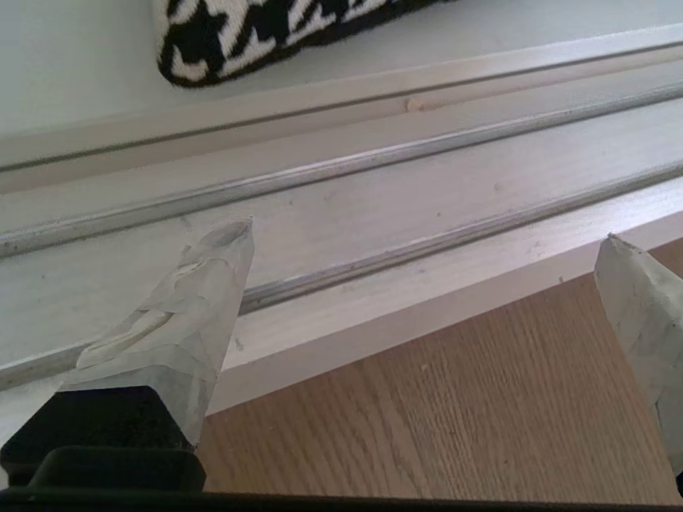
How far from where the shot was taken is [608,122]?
21.6cm

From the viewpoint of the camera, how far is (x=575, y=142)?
209 mm

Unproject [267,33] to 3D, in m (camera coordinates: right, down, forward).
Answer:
(-0.019, -0.059, 0.126)

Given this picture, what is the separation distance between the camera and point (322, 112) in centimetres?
18.8

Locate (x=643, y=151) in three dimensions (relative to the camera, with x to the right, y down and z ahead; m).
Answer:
(0.151, -0.052, 0.216)

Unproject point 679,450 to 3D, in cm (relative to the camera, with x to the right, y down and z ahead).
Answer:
(6.5, 3.8, 8.2)

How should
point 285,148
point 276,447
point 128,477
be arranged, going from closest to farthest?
point 128,477 < point 285,148 < point 276,447

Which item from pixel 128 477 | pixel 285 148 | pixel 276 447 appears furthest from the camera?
pixel 276 447

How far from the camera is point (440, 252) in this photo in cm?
18.6

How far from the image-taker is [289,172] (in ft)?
0.592

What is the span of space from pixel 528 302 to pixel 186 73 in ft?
0.715

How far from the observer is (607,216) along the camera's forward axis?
0.206 meters

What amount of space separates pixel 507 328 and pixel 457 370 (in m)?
0.040

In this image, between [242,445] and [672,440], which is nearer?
[672,440]

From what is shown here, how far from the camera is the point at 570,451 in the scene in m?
0.247

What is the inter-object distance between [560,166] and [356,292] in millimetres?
114

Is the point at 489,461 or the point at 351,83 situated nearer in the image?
the point at 351,83

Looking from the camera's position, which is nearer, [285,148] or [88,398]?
[88,398]

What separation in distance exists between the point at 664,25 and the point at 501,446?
0.247 m

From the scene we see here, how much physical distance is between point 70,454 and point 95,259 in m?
0.107

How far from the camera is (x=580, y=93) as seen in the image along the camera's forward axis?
0.217m

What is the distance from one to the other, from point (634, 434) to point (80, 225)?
0.988 feet

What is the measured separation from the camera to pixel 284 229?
175mm
